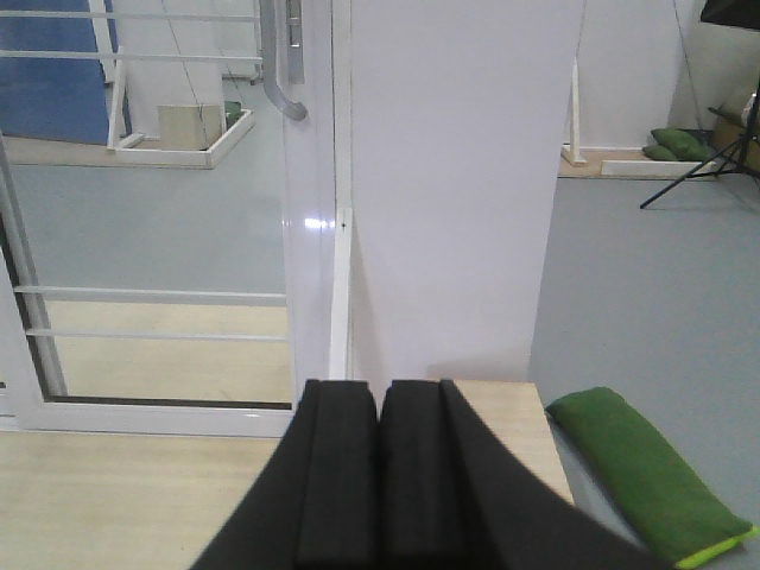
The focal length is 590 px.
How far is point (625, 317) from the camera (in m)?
1.927
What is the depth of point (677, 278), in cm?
218.9
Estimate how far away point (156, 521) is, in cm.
115.3
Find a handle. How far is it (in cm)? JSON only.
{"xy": [270, 54], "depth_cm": 98.5}
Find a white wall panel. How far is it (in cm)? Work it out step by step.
Position in the image: (451, 178)
Opposite edges: (354, 195), (553, 195)
Span in pixels = 553 - 354 = 199 px
Real span ≈ 37.4 cm
Depth = focal length * real span / span in pixels = 590 * 37.4 / 199 = 110.9 cm
